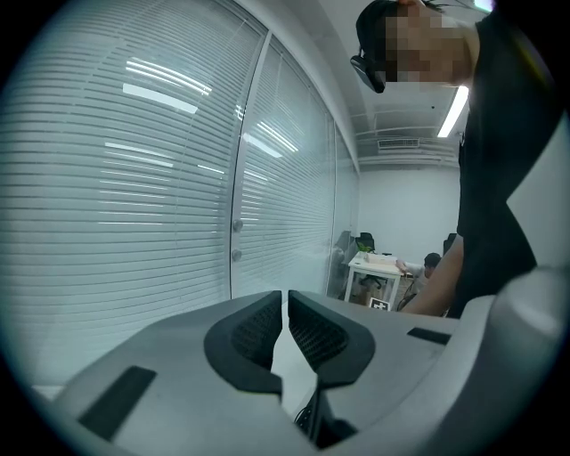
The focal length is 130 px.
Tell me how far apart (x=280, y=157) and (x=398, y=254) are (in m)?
3.854

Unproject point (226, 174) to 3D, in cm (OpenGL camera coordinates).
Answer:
(-19.9, 17.7, -41.5)

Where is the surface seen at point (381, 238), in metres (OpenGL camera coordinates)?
(2.519, -0.307, -3.090)

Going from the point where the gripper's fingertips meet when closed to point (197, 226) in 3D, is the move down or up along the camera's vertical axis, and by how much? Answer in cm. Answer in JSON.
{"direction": "up", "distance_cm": 5.3}

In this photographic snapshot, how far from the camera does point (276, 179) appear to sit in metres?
0.623

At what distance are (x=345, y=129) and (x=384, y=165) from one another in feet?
7.130

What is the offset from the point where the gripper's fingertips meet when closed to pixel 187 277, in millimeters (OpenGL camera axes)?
(-293, -95, -216)

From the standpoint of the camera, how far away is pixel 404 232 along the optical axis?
2779 millimetres

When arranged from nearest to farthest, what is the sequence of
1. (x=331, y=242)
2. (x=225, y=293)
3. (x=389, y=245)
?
(x=225, y=293), (x=331, y=242), (x=389, y=245)

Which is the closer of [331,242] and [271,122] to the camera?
[271,122]

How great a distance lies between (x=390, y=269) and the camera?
4.199 feet

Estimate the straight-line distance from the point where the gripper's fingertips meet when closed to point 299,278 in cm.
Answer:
82.6

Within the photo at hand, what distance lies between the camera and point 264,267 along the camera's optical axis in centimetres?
58.5

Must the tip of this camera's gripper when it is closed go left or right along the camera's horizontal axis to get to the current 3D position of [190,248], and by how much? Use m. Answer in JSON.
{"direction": "left", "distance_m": 0.282}

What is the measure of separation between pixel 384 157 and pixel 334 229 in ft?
9.459

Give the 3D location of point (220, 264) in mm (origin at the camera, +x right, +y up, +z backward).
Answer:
(-221, -130, -421)

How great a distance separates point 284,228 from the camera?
70.1 centimetres

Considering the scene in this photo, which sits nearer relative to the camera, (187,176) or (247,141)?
(187,176)

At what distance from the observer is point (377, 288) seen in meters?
2.321

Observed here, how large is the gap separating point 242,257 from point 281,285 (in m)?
0.331

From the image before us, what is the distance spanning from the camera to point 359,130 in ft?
8.663

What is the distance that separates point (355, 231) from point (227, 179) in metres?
3.359

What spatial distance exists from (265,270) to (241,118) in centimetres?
64.9

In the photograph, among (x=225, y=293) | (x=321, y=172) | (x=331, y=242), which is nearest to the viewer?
(x=225, y=293)

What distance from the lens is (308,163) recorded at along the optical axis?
88.2 cm

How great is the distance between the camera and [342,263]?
203.4cm
